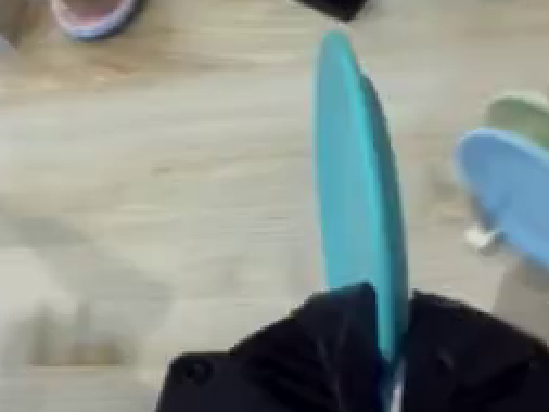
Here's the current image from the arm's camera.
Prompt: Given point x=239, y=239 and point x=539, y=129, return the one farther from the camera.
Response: Point x=239, y=239.

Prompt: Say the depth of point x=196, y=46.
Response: 25.2 inches.

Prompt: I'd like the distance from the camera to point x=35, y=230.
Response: 24.9 inches.

